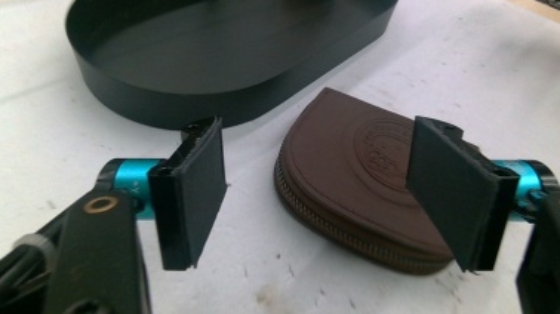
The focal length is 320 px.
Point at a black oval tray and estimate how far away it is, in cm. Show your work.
Location: (205, 36)
Opposite edges: (71, 43), (368, 43)
Size in pixels = 368 - 71 = 297 px
Actual size ≈ 21.9 cm
Distance from the camera = focal length × actual size / size in pixels = 320 × 21.9 / 297 = 23.6 cm
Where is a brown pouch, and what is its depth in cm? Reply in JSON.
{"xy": [340, 169], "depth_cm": 15.6}
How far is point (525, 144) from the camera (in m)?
0.235
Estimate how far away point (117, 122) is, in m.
0.189
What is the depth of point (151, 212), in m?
0.077
